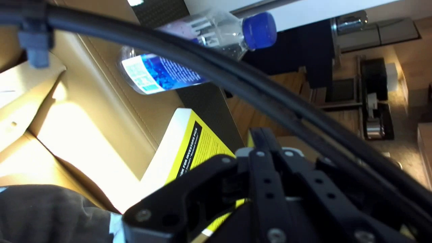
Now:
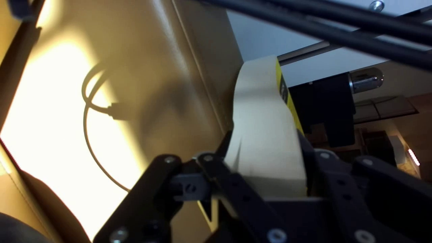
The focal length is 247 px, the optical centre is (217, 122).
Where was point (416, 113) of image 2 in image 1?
[418, 38]
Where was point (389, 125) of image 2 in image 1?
[389, 52]
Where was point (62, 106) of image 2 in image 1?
[74, 131]
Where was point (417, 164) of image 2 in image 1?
[407, 92]
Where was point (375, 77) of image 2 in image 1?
[359, 20]
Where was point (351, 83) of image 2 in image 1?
[334, 27]
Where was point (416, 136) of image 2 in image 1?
[413, 63]
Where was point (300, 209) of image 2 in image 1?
on the gripper
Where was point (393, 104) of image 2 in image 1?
[397, 28]
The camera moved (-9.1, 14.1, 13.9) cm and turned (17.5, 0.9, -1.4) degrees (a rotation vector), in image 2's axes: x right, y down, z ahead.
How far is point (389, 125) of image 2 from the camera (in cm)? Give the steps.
Match in image 1: (389, 52)
Lens distortion: small
Corrected for the turn = (389, 52) rotated by (-17.5, -0.9, 1.4) degrees = (378, 133)
Shift in x = 378 - 389 = -11 px
Pixels from centre = 378 - 217 = 161 px
Depth = (focal length · move right - pixels from centre · move ahead) / shift = (247 · (-9.1) - 161 · 13.9) / (-11) = (-2247.7 - 2237.9) / (-11) = -4485.6 / (-11) = 407.8 cm
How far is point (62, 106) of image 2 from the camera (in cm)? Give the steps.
Match in image 1: (74, 131)
Lens distortion: small
Corrected for the turn = (74, 131) rotated by (-17.5, -0.9, 1.4) degrees = (59, 206)
Shift in y = 206 - 106 = 100 px
Pixels from centre = 206 - 122 = 84 px
Depth = (focal length · move down - pixels from centre · move ahead) / shift = (247 · 14.1 - 84 · 13.9) / 100 = (3482.7 - 1167.6) / 100 = 2315.1 / 100 = 23.2 cm
